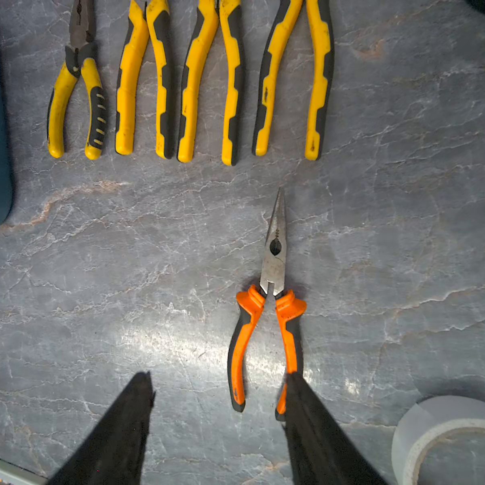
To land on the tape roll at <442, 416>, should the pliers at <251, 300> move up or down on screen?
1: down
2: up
1

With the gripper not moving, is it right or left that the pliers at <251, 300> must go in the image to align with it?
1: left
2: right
1

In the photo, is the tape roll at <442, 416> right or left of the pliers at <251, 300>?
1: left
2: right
2

